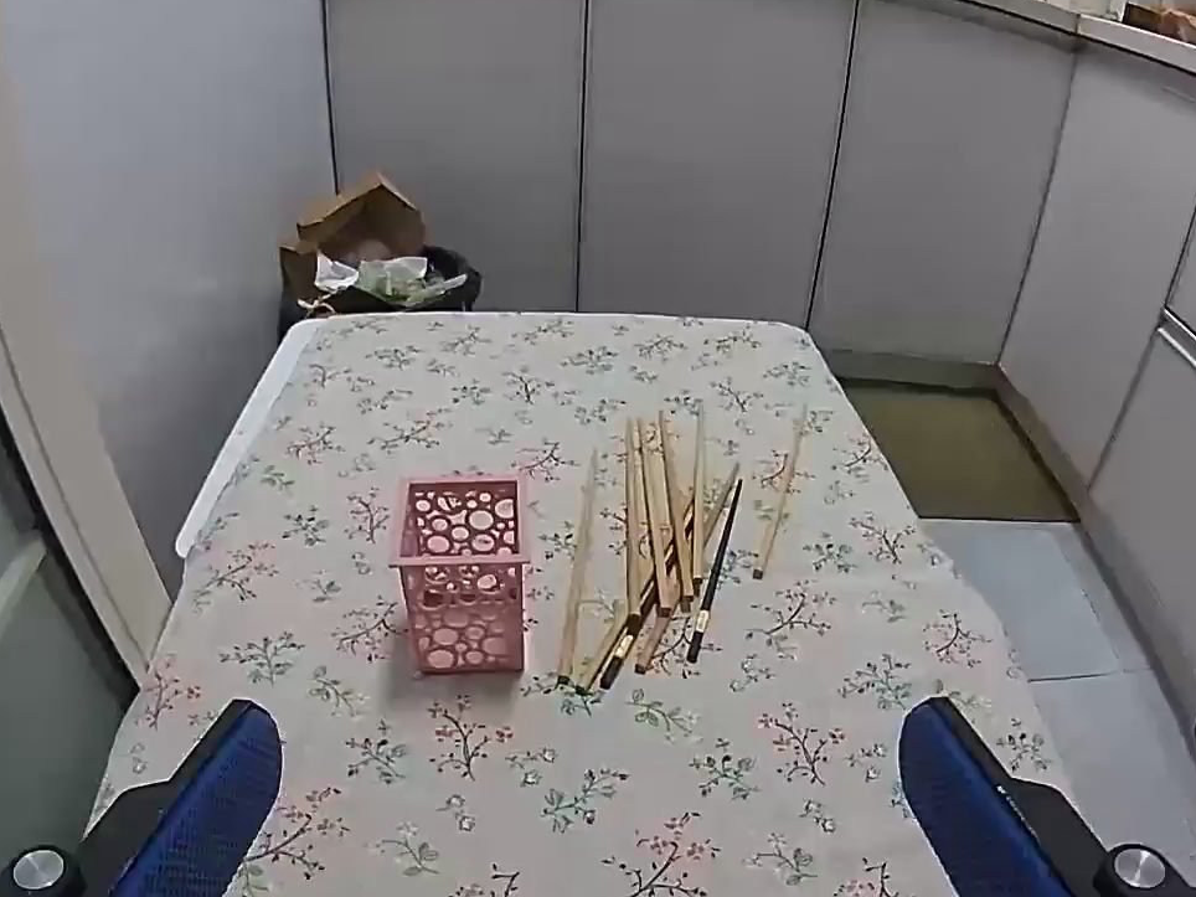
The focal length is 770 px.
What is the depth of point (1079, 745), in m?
0.772
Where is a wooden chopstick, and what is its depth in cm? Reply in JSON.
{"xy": [763, 562], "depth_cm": 56.0}
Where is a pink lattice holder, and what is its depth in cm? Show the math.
Position in the image: (480, 613)
Endpoints: (456, 476), (466, 672)
Size in pixels = sqrt((466 - 456)^2 + (672 - 476)^2) = 196 px
Physical size ≈ 12.2 cm
Distance = focal length * physical size / size in pixels = 770 * 12.2 / 196 = 47.9 cm
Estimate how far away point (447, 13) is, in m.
0.954
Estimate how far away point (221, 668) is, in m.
0.450
